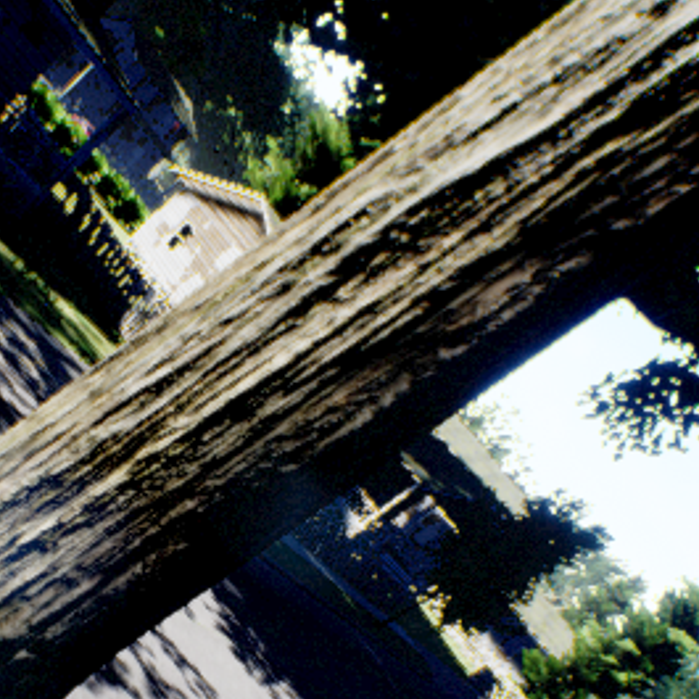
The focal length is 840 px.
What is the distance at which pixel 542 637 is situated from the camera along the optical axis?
59.9 meters

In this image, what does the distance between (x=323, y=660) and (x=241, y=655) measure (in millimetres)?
5641

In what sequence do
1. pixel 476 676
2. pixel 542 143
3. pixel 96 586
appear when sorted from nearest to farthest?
pixel 96 586 → pixel 542 143 → pixel 476 676

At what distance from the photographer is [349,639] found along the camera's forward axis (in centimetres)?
2359

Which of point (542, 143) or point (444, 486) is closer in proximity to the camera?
point (542, 143)

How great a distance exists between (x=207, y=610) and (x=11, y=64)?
19.3 m

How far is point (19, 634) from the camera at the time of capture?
194 centimetres

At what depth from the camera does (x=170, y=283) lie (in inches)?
1552

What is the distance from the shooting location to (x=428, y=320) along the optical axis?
207 cm

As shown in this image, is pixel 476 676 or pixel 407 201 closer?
pixel 407 201

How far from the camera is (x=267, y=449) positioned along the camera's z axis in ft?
6.65

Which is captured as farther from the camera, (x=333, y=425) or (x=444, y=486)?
(x=444, y=486)

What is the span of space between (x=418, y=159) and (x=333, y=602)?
79.1 feet

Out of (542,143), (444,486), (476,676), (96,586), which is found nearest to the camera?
(96,586)

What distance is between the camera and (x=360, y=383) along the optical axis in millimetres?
2058

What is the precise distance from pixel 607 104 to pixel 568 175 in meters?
0.16

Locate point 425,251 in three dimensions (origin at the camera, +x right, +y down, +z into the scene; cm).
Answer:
(15, -20, 206)

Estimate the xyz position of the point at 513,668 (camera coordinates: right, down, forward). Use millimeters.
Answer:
(11510, 22711, 60082)

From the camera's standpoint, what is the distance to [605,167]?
212cm

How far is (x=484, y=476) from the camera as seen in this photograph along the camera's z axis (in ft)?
214

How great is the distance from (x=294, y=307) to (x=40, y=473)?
0.74 metres

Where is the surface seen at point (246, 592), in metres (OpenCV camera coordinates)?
(-2.11, 5.04, 17.01)

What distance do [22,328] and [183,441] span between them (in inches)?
600
